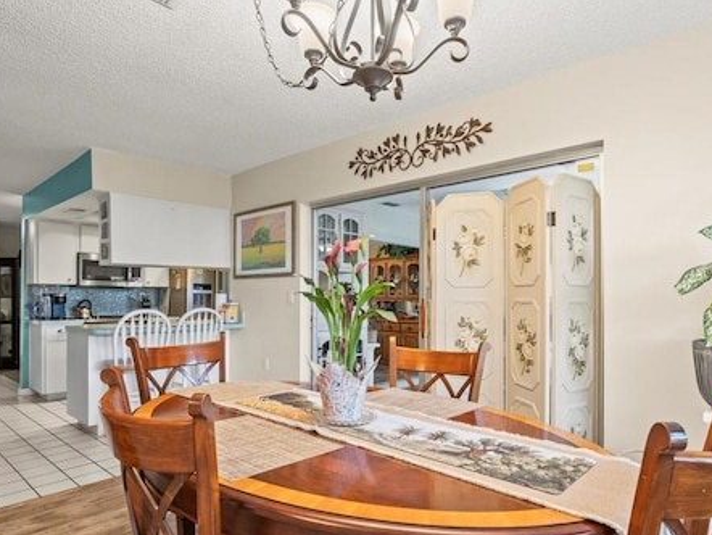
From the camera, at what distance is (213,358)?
7.51 feet

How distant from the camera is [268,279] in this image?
4655mm

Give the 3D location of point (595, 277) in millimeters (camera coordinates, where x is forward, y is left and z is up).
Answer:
(2737, -1396, -68)

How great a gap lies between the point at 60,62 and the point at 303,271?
2.30 m

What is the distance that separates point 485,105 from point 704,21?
1.14 meters

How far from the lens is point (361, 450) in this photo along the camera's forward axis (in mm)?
1205

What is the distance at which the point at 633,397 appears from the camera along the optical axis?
231 cm

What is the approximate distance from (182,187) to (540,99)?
343 cm

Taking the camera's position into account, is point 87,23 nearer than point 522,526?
No

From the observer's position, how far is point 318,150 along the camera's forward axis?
165 inches

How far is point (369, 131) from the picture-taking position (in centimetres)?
375

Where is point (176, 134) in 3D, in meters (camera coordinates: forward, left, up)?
(3.87, 1.41, 1.03)

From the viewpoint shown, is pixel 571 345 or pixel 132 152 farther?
pixel 132 152

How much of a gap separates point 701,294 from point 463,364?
1178 millimetres

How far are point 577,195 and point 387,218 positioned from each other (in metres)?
1.91

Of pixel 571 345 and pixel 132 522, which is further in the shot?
pixel 571 345

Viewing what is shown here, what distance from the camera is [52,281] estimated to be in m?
5.97

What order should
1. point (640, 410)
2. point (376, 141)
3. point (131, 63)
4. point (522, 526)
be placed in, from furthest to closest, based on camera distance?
point (376, 141), point (131, 63), point (640, 410), point (522, 526)

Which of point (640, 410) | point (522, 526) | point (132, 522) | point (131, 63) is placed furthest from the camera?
point (131, 63)

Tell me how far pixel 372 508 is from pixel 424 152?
284 centimetres

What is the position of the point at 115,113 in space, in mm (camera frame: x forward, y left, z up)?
(3412, 1657, 1047)

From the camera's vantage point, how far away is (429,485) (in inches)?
38.3

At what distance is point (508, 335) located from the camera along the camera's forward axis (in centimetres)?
289
